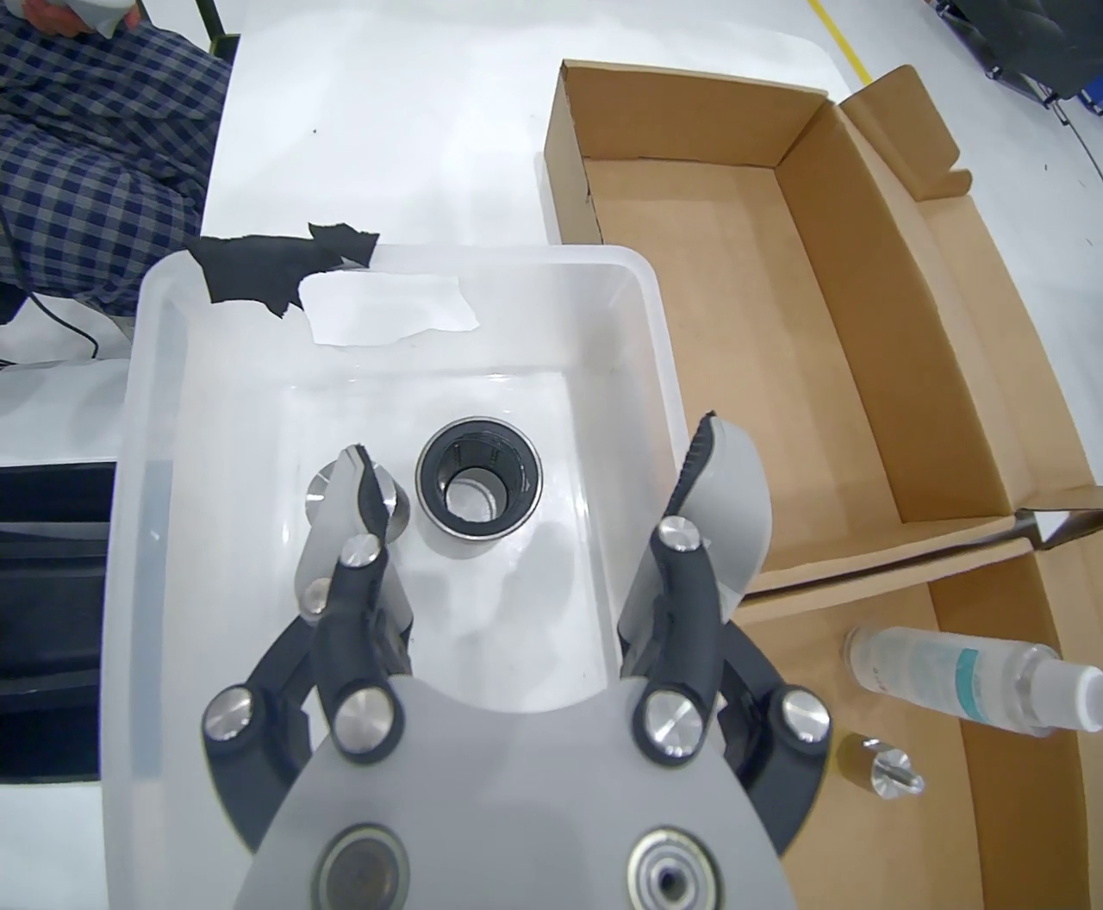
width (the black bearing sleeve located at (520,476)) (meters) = 0.051
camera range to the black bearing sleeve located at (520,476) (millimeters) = 174
